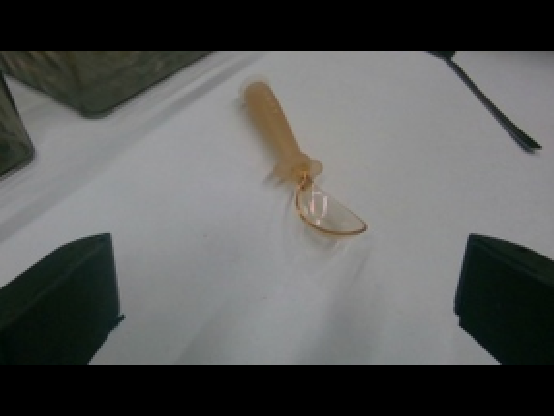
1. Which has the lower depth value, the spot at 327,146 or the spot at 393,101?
the spot at 327,146
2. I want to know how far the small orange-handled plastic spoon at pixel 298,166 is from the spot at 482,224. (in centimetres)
about 10.3 centimetres
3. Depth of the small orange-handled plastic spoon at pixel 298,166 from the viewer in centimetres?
about 19.0 centimetres
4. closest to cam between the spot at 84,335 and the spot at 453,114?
the spot at 84,335
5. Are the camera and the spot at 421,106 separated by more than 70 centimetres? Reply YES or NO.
NO
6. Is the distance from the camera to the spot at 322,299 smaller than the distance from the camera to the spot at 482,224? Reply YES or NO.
YES
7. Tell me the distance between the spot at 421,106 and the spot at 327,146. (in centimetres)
about 9.8 centimetres
